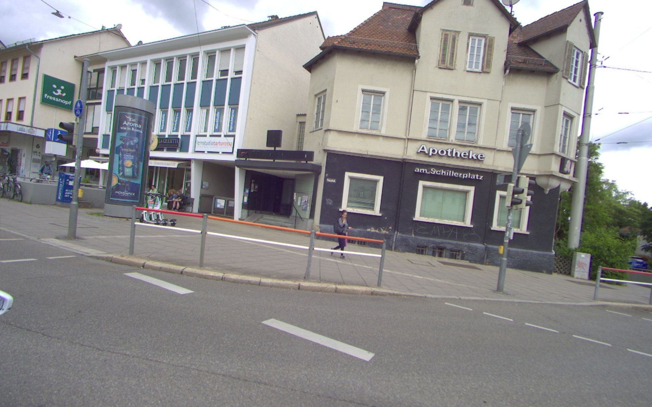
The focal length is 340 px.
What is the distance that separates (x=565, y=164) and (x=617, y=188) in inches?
2729

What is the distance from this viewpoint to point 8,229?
326 inches

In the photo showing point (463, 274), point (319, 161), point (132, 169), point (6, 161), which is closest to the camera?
point (463, 274)

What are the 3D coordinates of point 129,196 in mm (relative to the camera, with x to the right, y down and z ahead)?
(-8093, -627, 13666)

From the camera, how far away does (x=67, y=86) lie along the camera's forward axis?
25272 millimetres

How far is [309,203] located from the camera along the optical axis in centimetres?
1632

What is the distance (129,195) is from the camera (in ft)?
44.8

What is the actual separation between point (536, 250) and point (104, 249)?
1696 centimetres

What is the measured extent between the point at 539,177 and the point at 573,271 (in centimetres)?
472

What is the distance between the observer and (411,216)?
15.7 meters

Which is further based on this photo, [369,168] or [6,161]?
[6,161]

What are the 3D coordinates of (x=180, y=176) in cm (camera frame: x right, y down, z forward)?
(-1077, -252, 2455)

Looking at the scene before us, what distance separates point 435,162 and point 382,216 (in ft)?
11.2

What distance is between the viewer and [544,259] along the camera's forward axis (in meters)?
15.7

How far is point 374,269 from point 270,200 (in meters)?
12.3

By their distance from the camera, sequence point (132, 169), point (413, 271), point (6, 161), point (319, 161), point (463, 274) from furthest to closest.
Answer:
point (6, 161)
point (319, 161)
point (132, 169)
point (463, 274)
point (413, 271)

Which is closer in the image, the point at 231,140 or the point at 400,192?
the point at 400,192

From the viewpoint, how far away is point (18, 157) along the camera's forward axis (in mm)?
27362

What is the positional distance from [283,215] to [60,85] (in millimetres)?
20081

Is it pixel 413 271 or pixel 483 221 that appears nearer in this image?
pixel 413 271

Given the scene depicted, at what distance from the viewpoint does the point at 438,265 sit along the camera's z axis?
1313 centimetres

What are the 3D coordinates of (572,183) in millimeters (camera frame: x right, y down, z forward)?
(11779, -1362, 16144)

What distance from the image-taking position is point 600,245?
53.1 ft
